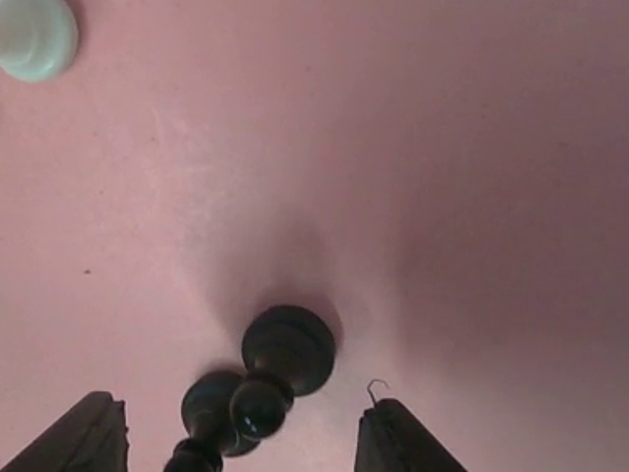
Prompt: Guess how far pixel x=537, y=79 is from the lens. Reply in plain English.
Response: Close to 0.093 m.

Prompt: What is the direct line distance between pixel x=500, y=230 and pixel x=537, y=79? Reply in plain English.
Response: Somewhere around 0.022 m.

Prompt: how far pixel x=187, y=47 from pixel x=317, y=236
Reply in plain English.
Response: My estimate is 0.036 m.

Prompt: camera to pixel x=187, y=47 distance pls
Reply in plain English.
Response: Looks like 0.101 m.

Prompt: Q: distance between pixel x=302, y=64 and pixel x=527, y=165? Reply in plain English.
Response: It's about 0.035 m.

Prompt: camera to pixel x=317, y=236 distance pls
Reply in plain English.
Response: 0.107 m or so.

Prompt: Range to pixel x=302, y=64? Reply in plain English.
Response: It's roughly 0.098 m from the lens.

